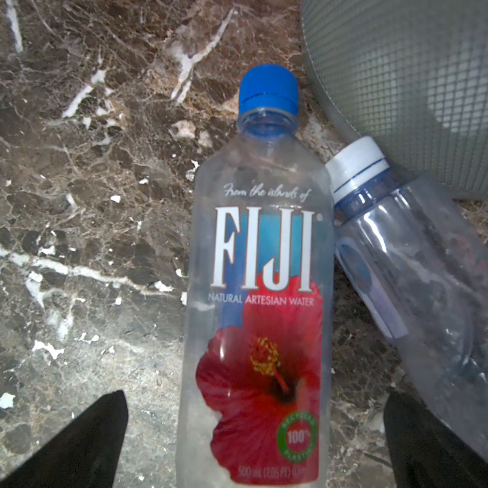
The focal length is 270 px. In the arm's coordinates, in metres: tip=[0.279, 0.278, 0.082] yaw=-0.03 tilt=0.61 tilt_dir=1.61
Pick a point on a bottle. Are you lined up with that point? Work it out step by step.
Bottle: pixel (255, 383)
Spot straight below the gripper: (250, 407)
Gap right in the picture: about 0.002 m
Gap up in the picture: about 0.007 m
Picture right, in the arm's axes = (cos(yaw), sin(yaw)) = (cos(-0.03), sin(-0.03)) = (1.000, -0.030)
Picture up, in the arm's axes = (-sin(yaw), cos(yaw)) = (0.030, 1.000)
Move = gap right * picture right + gap up * picture up = 0.002 * (1.000, -0.030) + 0.007 * (0.030, 1.000) = (0.002, 0.007) m
Goal = tip + move = (0.279, 0.278) + (0.002, 0.007) = (0.281, 0.285) m
Distance to move = sqrt(0.002^2 + 0.007^2) = 0.007 m
Lined up (within 0.02 m)? 0.007 < 0.02, so yes
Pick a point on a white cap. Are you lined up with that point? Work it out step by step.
White cap: pixel (358, 163)
Spot straight below the gripper: (250, 407)
Gap right in the picture: about 0.050 m
Gap up in the picture: about 0.092 m
Picture right, in the arm's axes = (cos(yaw), sin(yaw)) = (cos(-0.03), sin(-0.03)) = (1.000, -0.030)
Picture up, in the arm's axes = (-sin(yaw), cos(yaw)) = (0.030, 1.000)
Move = gap right * picture right + gap up * picture up = 0.050 * (1.000, -0.030) + 0.092 * (0.030, 1.000) = (0.053, 0.090) m
Goal = tip + move = (0.279, 0.278) + (0.053, 0.090) = (0.332, 0.368) m
Distance to move = sqrt(0.053^2 + 0.090^2) = 0.104 m
Lined up (within 0.02 m)? 0.104 >= 0.02, so no
